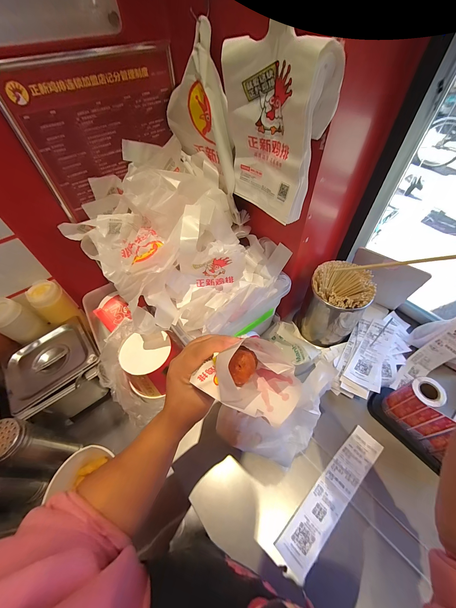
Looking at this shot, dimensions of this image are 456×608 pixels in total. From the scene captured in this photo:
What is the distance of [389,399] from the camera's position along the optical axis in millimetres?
474

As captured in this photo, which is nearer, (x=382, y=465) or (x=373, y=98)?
(x=373, y=98)

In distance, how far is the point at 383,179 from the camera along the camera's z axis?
45.9 centimetres

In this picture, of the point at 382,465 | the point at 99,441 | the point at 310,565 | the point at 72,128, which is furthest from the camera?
the point at 99,441

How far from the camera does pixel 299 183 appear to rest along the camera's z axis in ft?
1.07

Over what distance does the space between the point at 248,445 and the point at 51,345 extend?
483mm

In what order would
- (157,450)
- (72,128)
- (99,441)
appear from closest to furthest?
(157,450) → (72,128) → (99,441)

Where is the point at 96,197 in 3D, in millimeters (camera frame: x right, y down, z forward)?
(-278, -226, 504)

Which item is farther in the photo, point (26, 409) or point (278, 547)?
point (26, 409)

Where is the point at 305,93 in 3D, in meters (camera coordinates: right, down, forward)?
(0.085, -0.231, 0.262)

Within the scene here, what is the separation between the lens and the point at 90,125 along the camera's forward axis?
43.0 cm

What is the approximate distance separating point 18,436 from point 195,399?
1.097ft

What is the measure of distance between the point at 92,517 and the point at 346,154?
2.343ft

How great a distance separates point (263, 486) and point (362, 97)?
2.320ft

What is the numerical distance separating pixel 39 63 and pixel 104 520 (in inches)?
24.73

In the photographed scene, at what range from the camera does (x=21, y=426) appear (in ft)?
1.28

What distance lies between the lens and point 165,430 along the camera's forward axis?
0.924ft

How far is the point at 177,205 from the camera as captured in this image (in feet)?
1.52

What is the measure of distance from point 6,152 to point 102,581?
0.57 m

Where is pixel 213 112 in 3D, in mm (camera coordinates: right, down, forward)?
(-23, -309, 384)

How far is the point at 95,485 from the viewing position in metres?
0.29

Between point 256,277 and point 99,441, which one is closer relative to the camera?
point 256,277

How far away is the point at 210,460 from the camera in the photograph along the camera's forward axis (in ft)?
1.56
